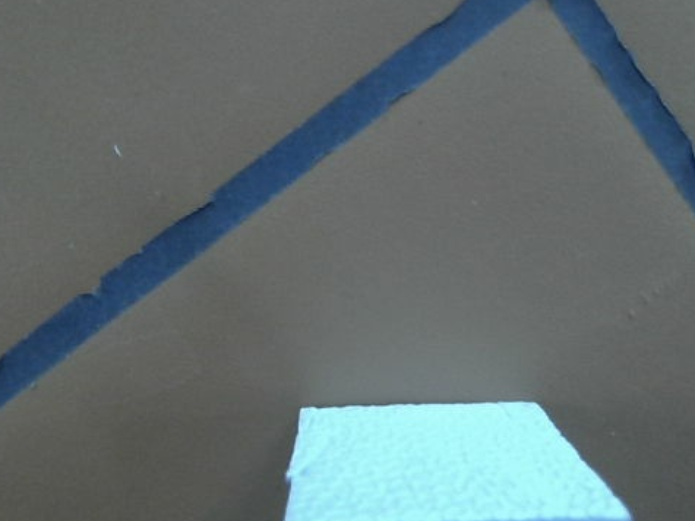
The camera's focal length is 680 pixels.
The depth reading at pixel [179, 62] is 0.16 m.
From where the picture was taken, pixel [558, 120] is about 0.16 m away.
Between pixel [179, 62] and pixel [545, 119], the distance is 0.09 m.
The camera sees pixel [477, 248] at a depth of 0.17 m.
